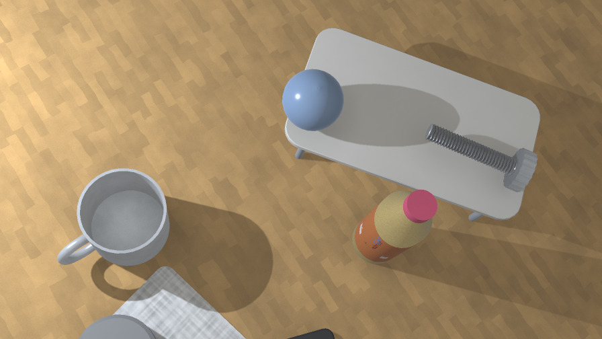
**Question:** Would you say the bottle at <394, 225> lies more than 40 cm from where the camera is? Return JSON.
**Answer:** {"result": true}

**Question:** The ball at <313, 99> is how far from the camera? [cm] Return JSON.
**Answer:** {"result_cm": 71.0}

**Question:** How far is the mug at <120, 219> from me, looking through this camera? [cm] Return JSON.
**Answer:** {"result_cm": 77.9}

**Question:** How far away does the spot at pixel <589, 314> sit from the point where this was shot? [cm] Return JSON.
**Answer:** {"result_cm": 83.2}

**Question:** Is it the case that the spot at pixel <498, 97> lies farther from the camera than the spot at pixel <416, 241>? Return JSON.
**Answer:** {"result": true}

